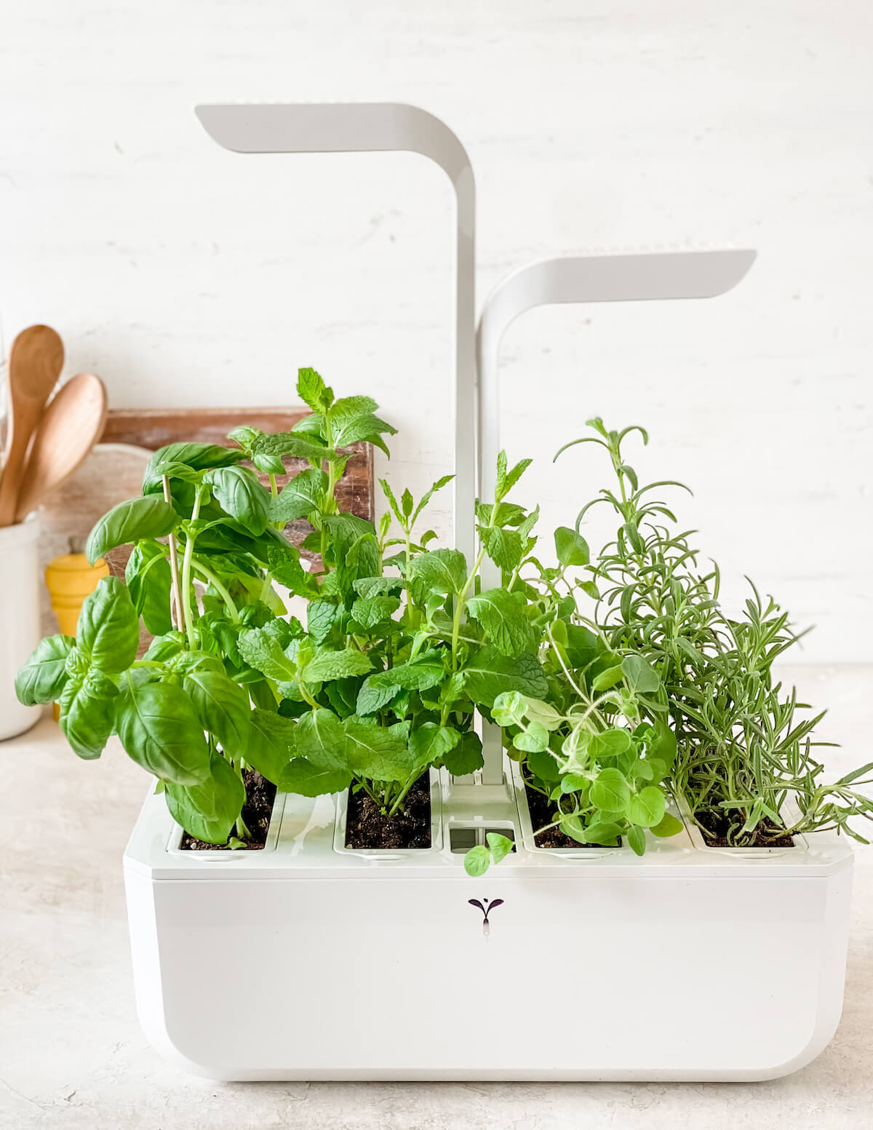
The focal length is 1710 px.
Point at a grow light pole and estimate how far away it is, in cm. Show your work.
Position in the image: (580, 287)
Edge pixels: (486, 780), (626, 255)
Size in the image = √((626 − 486)² + (780 − 255)²) = 543 px
Actual size ≈ 22.9 cm
Depth = focal length × actual size ÷ size in the image = 1710 × 22.9 ÷ 543 = 72.1 cm
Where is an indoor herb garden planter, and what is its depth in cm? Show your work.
Position in the image: (418, 743)
Edge pixels: (201, 113), (635, 1076)
Size in the image = √((635 − 201)² + (1076 − 113)²) = 1056 px
Actual size ≈ 44.4 cm
Depth = focal length × actual size ÷ size in the image = 1710 × 44.4 ÷ 1056 = 71.9 cm
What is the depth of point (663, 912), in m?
0.710
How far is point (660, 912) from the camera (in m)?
0.710
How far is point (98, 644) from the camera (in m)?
0.675
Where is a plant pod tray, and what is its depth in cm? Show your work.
Position in the image: (474, 982)
Edge pixels: (136, 948), (842, 965)
Size in the image = √((842 − 136)² + (965 − 948)²) = 706 px
Actual size ≈ 29.6 cm
Depth = focal length × actual size ÷ size in the image = 1710 × 29.6 ÷ 706 = 71.7 cm
